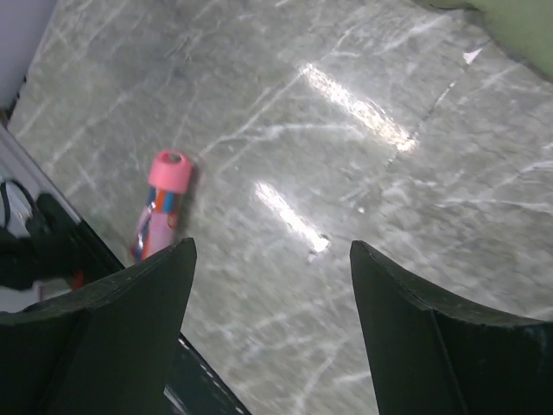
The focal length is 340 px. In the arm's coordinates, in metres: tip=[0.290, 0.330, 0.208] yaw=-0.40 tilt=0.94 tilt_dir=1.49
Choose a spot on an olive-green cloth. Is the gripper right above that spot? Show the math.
Olive-green cloth: at (521, 23)
Going straight down, the gripper lands at: (358, 225)
Gap right in the picture ≈ 0.127 m
Gap up in the picture ≈ 0.156 m
Picture right, in the arm's axes = (cos(yaw), sin(yaw)) = (cos(-0.40), sin(-0.40)) = (0.921, -0.389)
Picture up, in the arm's axes = (-sin(yaw), cos(yaw)) = (0.389, 0.921)
Move = gap right × picture right + gap up × picture up = 0.127 × (0.921, -0.389) + 0.156 × (0.389, 0.921) = (0.178, 0.094) m
Goal = tip + move = (0.290, 0.330) + (0.178, 0.094) = (0.468, 0.424) m
Distance to move = √(0.178² + 0.094²) = 0.201 m
Lined up (within 0.02 m)? 0.201 ≥ 0.02, so no
